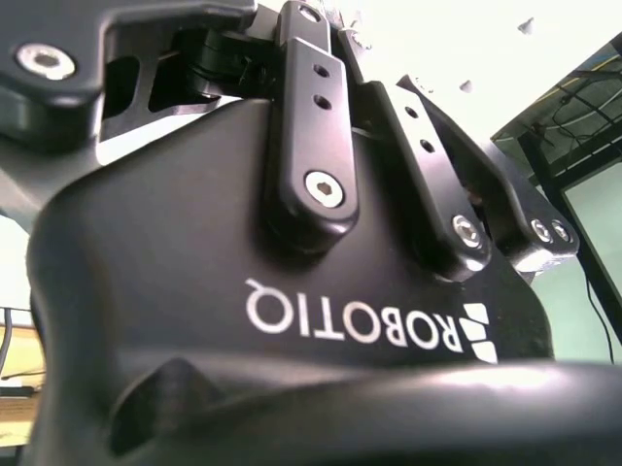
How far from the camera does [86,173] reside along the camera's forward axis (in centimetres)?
7.1

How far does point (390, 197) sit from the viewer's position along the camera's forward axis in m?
0.09

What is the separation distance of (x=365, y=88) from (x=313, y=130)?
4.3 cm

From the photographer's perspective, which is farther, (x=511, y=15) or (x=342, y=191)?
(x=511, y=15)

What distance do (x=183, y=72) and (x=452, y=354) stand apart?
110 millimetres

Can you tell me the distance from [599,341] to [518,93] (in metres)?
1.44

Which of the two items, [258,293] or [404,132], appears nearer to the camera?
[258,293]

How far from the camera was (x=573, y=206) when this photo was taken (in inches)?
50.72

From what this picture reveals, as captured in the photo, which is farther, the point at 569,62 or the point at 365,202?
the point at 569,62

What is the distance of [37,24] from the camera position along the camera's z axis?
66 millimetres

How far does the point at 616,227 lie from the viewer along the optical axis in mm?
1212

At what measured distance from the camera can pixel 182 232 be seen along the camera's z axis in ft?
0.21

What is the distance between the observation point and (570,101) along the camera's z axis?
1.15 meters

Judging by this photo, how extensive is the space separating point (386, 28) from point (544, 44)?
3.06 inches

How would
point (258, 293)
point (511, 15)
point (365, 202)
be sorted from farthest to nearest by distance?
point (511, 15) → point (365, 202) → point (258, 293)

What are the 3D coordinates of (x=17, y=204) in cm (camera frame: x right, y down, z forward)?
(-5.1, -0.5, 6.7)

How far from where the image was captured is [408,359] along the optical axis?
6.8cm

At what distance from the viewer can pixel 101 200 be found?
0.06 meters

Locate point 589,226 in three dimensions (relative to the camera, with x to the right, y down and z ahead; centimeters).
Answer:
(93.3, -1.6, 126.6)

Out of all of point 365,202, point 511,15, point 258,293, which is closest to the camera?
point 258,293

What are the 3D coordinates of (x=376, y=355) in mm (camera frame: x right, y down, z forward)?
(12, 21, 65)

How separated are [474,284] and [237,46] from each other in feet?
0.31
